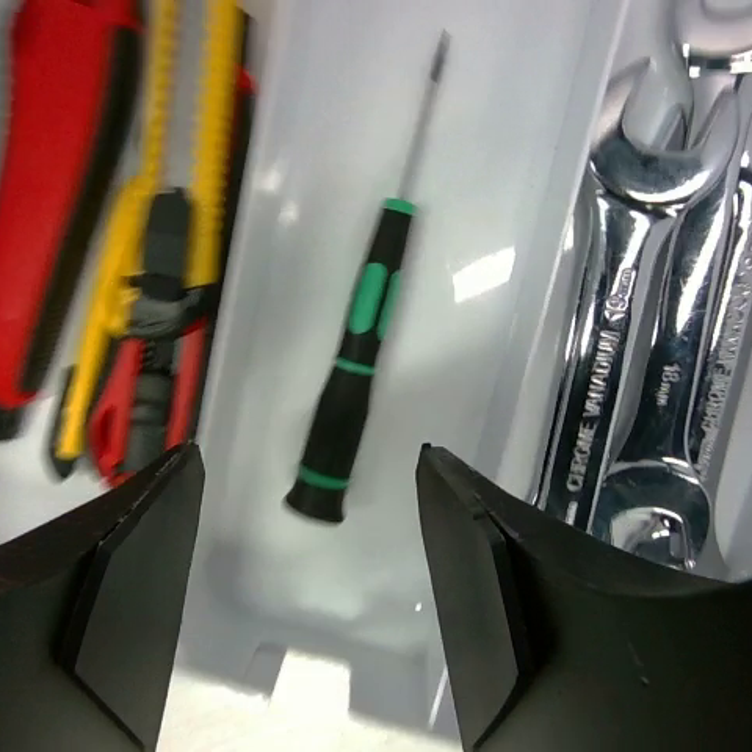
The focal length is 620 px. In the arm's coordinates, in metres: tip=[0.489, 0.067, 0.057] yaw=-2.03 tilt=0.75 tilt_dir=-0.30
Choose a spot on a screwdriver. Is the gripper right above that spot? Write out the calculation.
Screwdriver: pixel (317, 494)
Going straight down, the gripper lands at: (325, 430)
Error right in the image ≈ -0.002 m
Error up in the image ≈ -0.020 m
Image right, in the arm's axes = (cos(yaw), sin(yaw)) = (cos(-2.03), sin(-2.03)) = (-0.443, -0.896)
Image up, in the arm's axes = (-sin(yaw), cos(yaw)) = (0.896, -0.443)
Move = error right × image right + error up × image up = -0.002 × (-0.443, -0.896) + (-0.020) × (0.896, -0.443) = (-0.017, 0.011) m
New position = tip + move = (0.489, 0.067) + (-0.017, 0.011) = (0.472, 0.078) m
Length of the move = √((-0.017)² + 0.011²) = 0.02025 m
Lined up (within 0.02 m)? 0.02025 ≥ 0.02, so no
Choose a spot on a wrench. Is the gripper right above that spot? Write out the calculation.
Wrench: pixel (644, 184)
Going straight down, the gripper lands at: (325, 430)
Error right in the image ≈ 0.088 m
Error up in the image ≈ 0.069 m
Image right, in the arm's axes = (cos(yaw), sin(yaw)) = (cos(-2.03), sin(-2.03)) = (-0.443, -0.896)
Image up, in the arm's axes = (-sin(yaw), cos(yaw)) = (0.896, -0.443)
Move = error right × image right + error up × image up = 0.088 × (-0.443, -0.896) + 0.069 × (0.896, -0.443) = (0.023, -0.109) m
New position = tip + move = (0.489, 0.067) + (0.023, -0.109) = (0.512, -0.042) m
Length of the move = √(0.023² + (-0.109)²) = 0.111 m
Lined up (within 0.02 m)? 0.111 ≥ 0.02, so no
